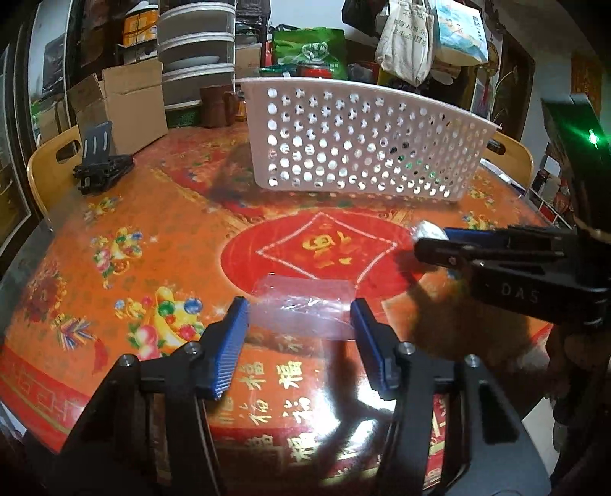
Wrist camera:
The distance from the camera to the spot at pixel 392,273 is 17.3 centimetres.
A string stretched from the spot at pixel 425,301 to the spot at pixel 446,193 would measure 16.8 centimetres.
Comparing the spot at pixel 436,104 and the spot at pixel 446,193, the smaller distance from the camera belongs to the spot at pixel 436,104.
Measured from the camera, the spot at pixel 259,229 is 20.6 centimetres away.
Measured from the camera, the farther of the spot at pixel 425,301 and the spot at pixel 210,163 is the spot at pixel 210,163.
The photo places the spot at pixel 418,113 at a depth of 17.2 centimetres.
